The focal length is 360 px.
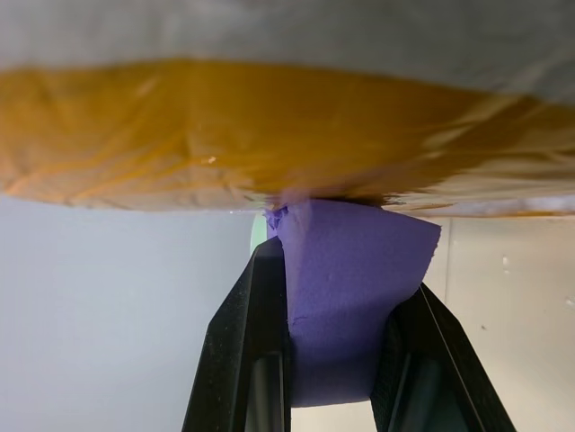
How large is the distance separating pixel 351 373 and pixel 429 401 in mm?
15

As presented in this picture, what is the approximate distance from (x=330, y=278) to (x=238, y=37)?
40 mm

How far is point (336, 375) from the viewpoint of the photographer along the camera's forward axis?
0.070m

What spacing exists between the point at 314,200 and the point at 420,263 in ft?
0.077

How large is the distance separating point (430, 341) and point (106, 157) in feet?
0.213

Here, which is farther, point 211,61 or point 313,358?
point 313,358

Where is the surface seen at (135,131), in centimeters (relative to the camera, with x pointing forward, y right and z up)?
(5.1, -2.2, 1.2)

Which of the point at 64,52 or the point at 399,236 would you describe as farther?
the point at 399,236

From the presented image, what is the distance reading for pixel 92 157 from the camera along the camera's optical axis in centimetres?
6.1

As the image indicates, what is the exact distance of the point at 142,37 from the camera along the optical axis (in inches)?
1.54

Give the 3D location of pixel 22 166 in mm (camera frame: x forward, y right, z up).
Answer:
(64, -49, 9)

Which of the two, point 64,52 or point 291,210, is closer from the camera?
point 64,52

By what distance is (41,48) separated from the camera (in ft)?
0.128

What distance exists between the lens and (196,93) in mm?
43

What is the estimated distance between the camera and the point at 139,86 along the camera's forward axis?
0.140 ft

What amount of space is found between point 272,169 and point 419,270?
0.033 meters

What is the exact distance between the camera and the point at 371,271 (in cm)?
6.2

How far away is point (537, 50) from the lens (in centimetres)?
3.8

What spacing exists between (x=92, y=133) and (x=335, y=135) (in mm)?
36

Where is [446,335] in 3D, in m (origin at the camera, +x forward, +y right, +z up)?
(0.063, 0.028, -0.021)

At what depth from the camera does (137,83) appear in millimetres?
42
